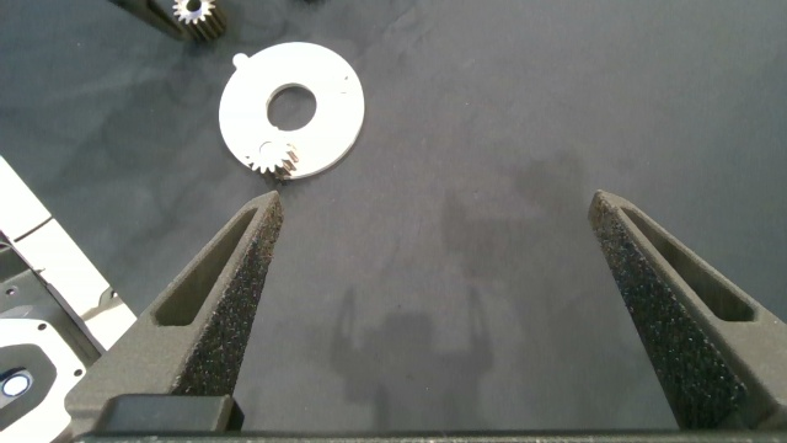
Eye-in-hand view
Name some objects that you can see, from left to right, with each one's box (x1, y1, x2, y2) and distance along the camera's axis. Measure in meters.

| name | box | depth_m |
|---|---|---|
| black plastic part | [65, 192, 282, 436] | 0.073 |
| black plastic part | [95, 395, 243, 434] | 0.062 |
| white ring disc | [219, 42, 365, 178] | 0.372 |
| small metal gear | [245, 142, 299, 181] | 0.353 |
| black plastic part | [589, 191, 787, 429] | 0.072 |

